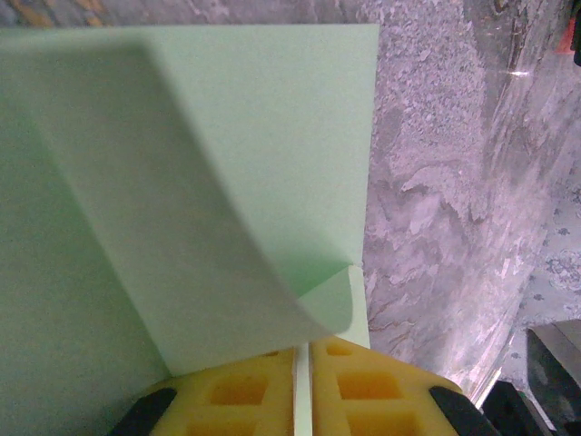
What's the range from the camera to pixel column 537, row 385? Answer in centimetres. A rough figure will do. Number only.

17

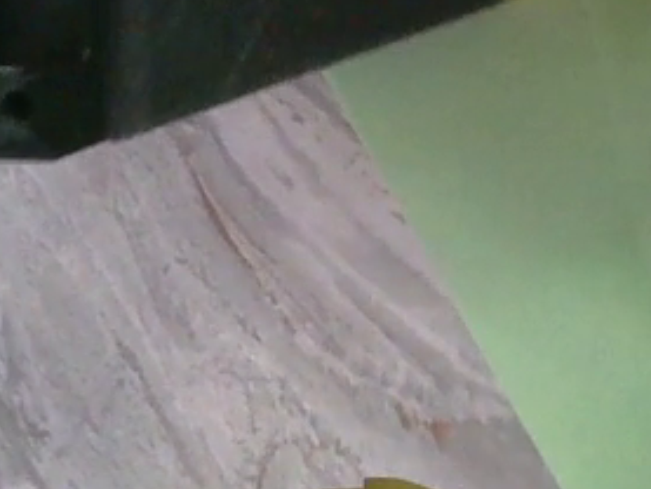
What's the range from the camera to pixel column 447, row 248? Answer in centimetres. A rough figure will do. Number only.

14

